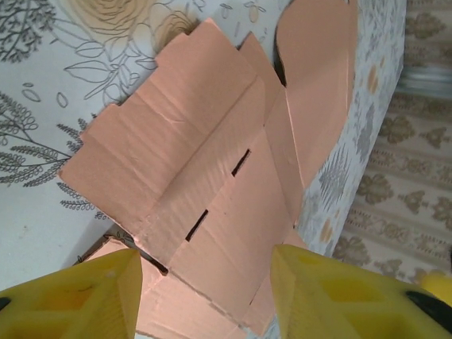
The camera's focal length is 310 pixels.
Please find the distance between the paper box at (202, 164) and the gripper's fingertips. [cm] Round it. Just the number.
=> 6
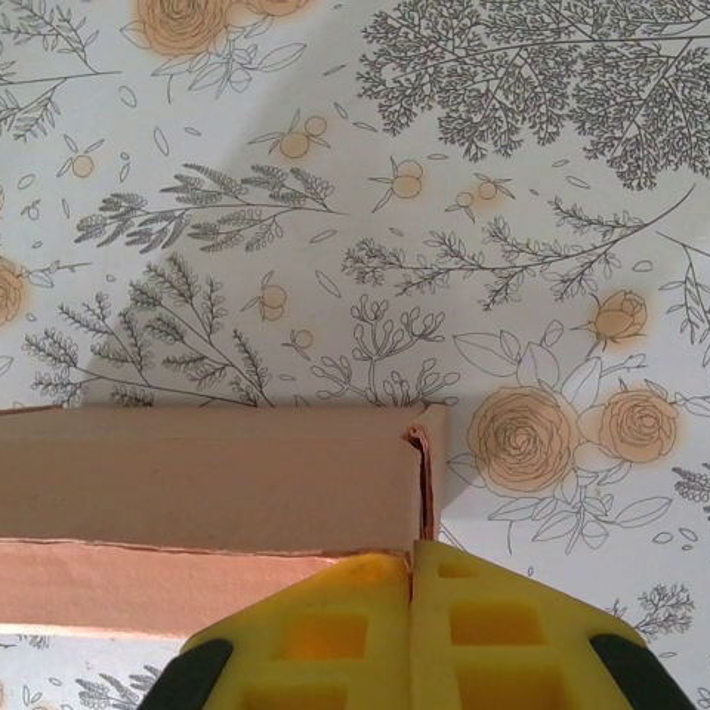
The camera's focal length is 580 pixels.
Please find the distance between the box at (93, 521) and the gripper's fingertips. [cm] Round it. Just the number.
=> 6
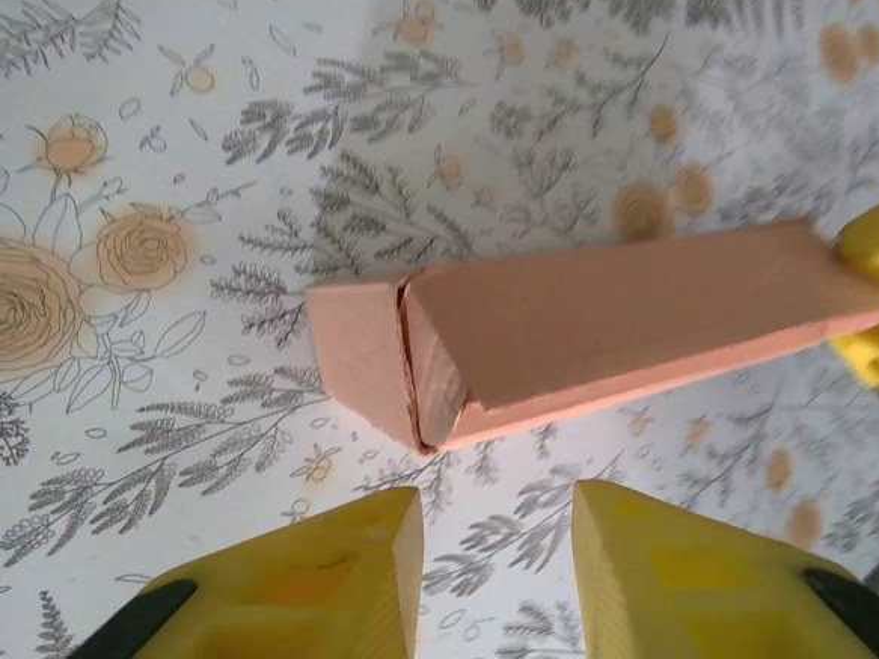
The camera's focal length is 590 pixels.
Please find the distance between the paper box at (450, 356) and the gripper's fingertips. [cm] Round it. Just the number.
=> 3
